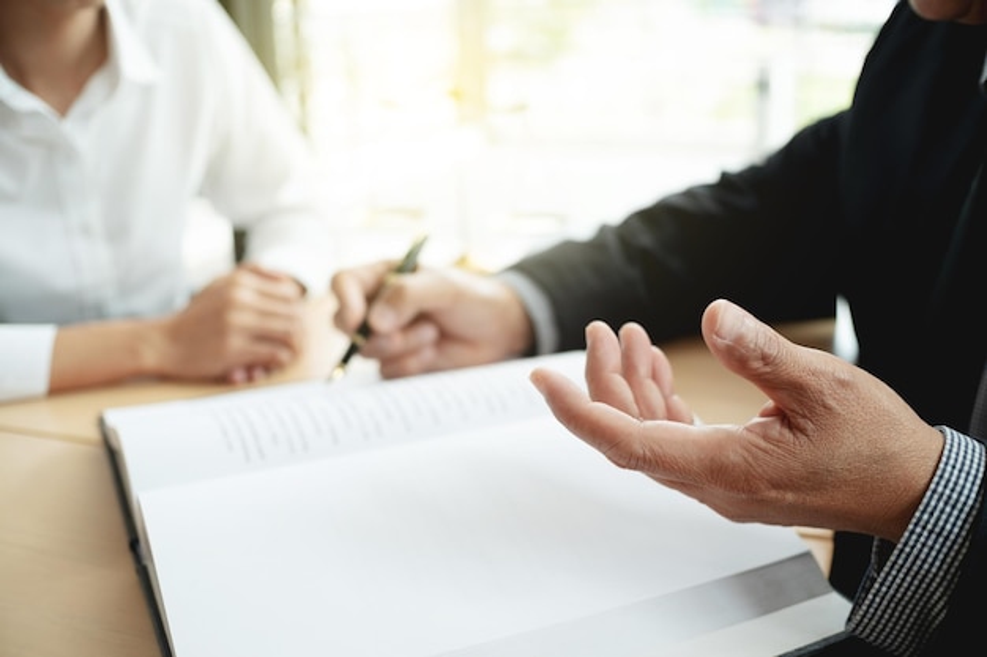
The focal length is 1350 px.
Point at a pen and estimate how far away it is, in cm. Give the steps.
Location: (365, 325)
Edge pixels: (333, 380), (424, 235)
Size in pixels = sqrt((424 - 333)**2 + (380 - 235)**2) = 171 px
Real size ~ 10.5 cm
Distance from the camera = focal length * real size / size in pixels = 1350 * 10.5 / 171 = 82.9 cm
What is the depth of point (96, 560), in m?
0.603
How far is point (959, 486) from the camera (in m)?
0.536
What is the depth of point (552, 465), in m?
0.625
